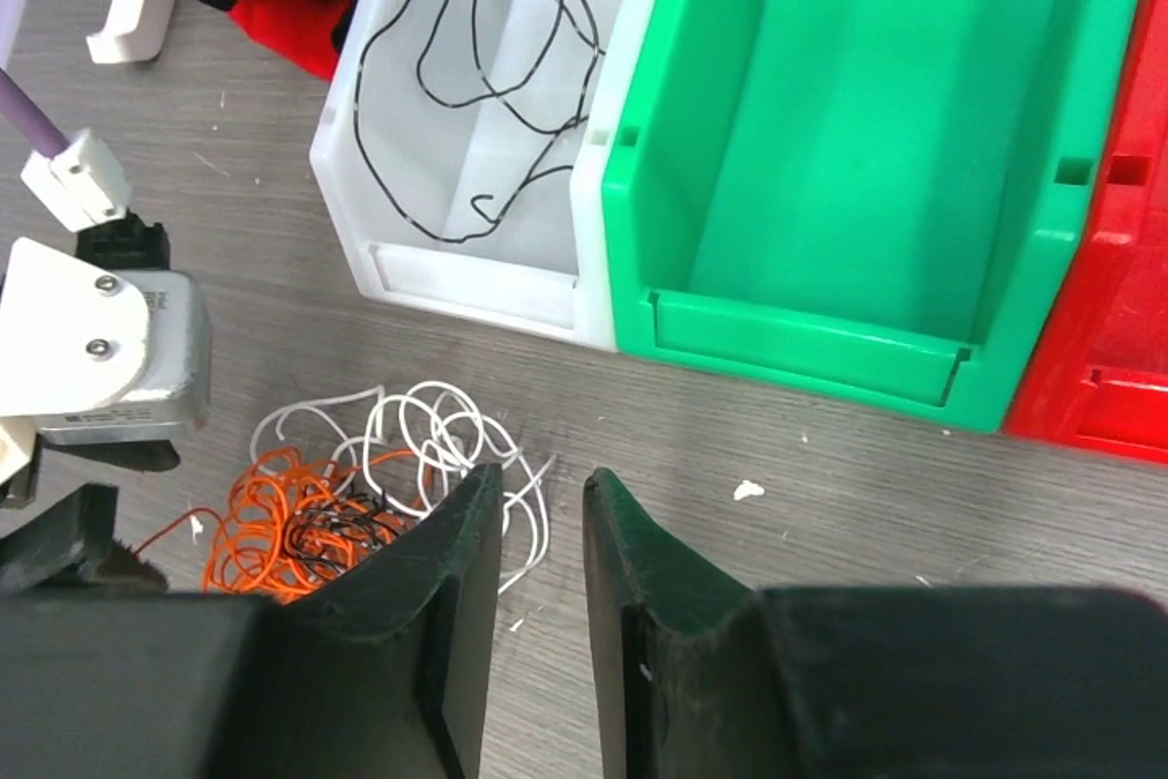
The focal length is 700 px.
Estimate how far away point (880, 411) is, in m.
0.24
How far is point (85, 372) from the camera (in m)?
0.17
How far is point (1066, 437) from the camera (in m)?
0.19
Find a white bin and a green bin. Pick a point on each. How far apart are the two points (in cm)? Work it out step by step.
White bin: at (506, 279), depth ≈ 25.8 cm
Green bin: at (855, 161), depth ≈ 25.5 cm
Gap in the image plane ≈ 13.4 cm
Depth gap = 25.8 - 25.5 = 0.3 cm
Straight-line distance = √(gap in the image plane² + depth gap²) = √(13.4² + 0.3²) = 13.4 cm
